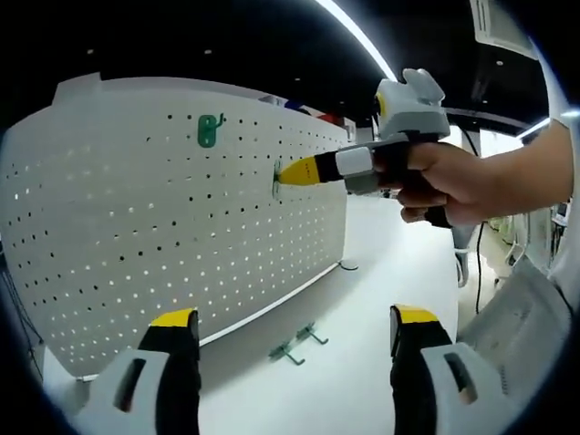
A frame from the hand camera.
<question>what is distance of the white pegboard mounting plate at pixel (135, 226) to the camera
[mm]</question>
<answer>167 mm.</answer>
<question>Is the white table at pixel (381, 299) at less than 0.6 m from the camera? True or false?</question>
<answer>True.</answer>
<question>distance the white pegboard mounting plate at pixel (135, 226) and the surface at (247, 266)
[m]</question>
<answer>0.183 m.</answer>
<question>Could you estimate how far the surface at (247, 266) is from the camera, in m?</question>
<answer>0.298 m.</answer>
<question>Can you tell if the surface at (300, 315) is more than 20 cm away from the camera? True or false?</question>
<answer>True.</answer>
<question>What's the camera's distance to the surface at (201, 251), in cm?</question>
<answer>23.6 cm.</answer>
